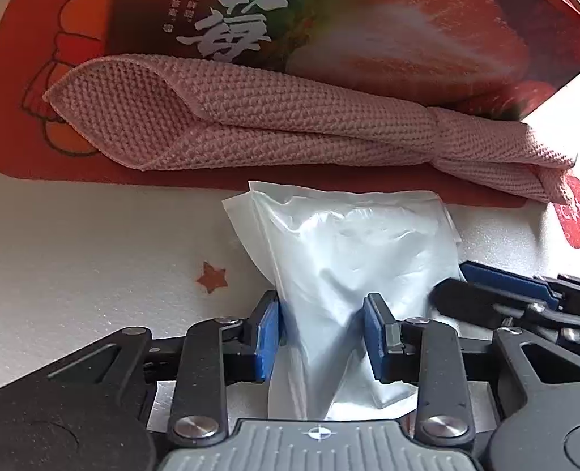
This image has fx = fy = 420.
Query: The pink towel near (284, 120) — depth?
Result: roughly 16.3 cm
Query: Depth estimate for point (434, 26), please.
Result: roughly 16.6 cm
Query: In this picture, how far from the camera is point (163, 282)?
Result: roughly 14.8 cm
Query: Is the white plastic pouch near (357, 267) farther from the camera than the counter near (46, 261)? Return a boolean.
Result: true
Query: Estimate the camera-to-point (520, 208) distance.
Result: roughly 25.7 cm
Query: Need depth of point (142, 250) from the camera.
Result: roughly 14.9 cm
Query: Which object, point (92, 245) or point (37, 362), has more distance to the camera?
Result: point (92, 245)
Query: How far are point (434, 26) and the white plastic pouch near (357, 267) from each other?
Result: roughly 11.4 cm
